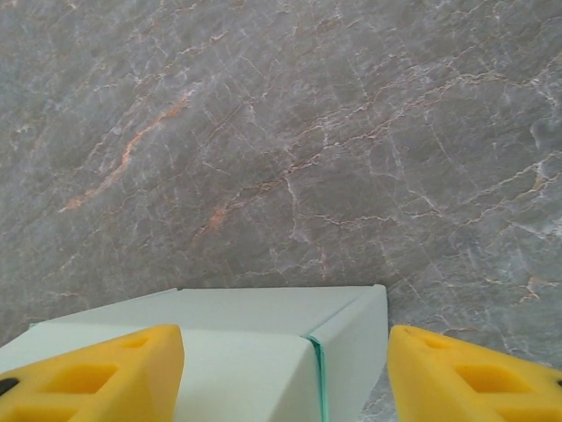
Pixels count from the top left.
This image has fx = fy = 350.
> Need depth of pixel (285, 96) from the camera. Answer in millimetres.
242 mm.
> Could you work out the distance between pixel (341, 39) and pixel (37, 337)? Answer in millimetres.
238 mm.
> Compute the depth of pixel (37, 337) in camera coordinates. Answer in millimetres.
166 mm.
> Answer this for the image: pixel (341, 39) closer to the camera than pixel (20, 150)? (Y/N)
Y.
